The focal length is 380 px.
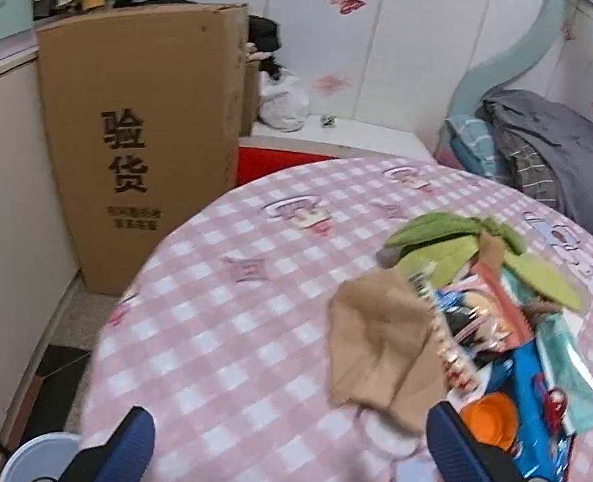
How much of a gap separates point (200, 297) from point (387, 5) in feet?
4.587

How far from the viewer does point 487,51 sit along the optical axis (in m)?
1.249

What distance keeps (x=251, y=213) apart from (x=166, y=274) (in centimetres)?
8.7

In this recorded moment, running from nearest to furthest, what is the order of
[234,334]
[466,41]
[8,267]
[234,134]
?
[234,334] → [8,267] → [234,134] → [466,41]

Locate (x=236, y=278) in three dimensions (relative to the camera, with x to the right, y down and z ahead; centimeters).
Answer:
(-3.5, 2.2, 22.3)

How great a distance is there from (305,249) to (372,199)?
0.100 metres

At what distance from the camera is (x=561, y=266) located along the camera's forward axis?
0.985 feet

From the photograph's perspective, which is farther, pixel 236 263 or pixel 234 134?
pixel 234 134

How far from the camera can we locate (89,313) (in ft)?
3.355

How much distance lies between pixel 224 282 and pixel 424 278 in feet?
0.371

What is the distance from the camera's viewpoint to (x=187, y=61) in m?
0.690

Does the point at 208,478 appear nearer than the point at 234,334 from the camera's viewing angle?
Yes

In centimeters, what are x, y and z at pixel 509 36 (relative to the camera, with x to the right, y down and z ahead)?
(83.6, -86.1, 119.2)

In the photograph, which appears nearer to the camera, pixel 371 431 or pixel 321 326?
pixel 371 431

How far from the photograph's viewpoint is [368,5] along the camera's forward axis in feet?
3.920

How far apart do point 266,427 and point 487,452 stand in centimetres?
10.2

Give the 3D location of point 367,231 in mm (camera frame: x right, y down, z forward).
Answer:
(53, -8, 282)

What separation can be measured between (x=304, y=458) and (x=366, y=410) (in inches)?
1.56

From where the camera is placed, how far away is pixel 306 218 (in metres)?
0.284

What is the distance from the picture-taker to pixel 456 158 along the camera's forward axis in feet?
4.448

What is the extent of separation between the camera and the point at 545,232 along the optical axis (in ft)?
1.133

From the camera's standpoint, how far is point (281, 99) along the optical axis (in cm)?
121.1

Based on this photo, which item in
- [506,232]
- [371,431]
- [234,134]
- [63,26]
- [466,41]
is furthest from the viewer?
[466,41]
